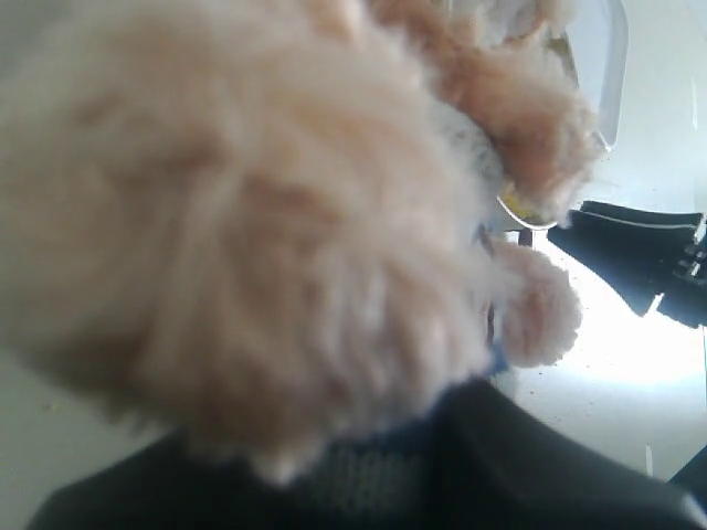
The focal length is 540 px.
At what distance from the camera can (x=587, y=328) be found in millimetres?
477

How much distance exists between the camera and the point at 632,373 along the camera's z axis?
0.547m

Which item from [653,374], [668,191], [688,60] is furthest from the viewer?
[688,60]

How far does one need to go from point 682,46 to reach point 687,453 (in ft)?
1.978

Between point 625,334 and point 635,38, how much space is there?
37.6cm

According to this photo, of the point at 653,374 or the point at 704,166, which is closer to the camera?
the point at 653,374

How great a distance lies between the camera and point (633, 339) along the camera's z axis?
55.9 centimetres

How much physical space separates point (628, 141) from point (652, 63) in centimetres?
18.5

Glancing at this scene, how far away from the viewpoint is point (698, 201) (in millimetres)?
835

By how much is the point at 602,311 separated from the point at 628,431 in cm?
12.2

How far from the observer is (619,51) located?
61.7 cm

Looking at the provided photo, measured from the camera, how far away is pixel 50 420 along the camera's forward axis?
0.539ft

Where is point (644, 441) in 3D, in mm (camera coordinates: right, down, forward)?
(296, 203, 555)

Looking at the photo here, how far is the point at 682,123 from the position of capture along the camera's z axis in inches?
31.80

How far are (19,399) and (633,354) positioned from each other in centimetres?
55.4

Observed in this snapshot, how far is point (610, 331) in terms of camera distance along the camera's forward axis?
0.515m

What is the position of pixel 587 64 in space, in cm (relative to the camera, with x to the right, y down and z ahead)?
(23.5, -17.5, 54.7)

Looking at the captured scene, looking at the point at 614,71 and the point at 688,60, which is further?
the point at 688,60

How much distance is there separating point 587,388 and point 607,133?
0.259 m

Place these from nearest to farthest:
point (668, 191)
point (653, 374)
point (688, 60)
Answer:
point (653, 374) < point (668, 191) < point (688, 60)

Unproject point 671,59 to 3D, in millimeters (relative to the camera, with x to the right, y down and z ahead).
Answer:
(466, -265, 802)

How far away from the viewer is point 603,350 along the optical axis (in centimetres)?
49.9

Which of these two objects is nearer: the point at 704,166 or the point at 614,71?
the point at 614,71
